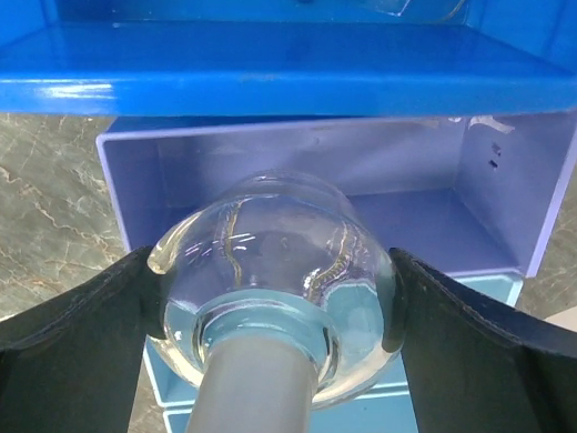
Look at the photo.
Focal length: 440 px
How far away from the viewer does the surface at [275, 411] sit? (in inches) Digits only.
3.8

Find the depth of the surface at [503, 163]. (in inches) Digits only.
7.6

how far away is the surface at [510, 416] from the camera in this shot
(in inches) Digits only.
2.9

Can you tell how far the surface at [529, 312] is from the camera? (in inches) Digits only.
12.5

